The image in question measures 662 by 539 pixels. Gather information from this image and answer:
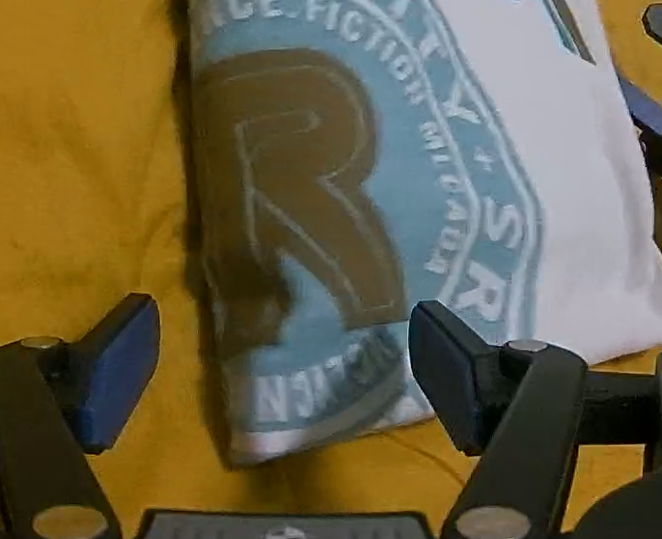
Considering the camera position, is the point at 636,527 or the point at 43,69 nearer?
the point at 636,527

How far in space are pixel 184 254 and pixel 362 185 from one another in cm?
4.5

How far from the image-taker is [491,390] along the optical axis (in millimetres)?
111

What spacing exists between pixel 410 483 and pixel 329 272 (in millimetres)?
74

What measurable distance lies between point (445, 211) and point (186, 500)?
9.8cm

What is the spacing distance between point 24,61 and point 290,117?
0.063 metres

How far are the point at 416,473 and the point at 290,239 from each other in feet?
0.274

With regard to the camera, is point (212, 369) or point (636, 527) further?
point (212, 369)

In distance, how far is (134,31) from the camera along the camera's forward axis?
16.9 cm

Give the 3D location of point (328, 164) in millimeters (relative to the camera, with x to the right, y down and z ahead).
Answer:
(-1, -24, 170)

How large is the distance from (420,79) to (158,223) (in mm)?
82

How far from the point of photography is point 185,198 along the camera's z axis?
0.568ft

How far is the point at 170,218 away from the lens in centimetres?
16.9

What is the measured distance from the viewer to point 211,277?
6.65 inches

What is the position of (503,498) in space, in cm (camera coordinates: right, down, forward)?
(1.8, 2.4, 7.2)

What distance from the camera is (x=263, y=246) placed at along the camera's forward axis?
161 mm

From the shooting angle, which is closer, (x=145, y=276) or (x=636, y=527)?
(x=636, y=527)

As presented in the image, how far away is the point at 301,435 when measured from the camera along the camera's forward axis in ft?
0.518

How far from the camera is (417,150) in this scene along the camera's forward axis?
0.188m

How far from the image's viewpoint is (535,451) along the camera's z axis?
8.1cm

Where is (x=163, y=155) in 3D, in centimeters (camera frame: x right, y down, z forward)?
(-4.0, -2.7, 17.0)
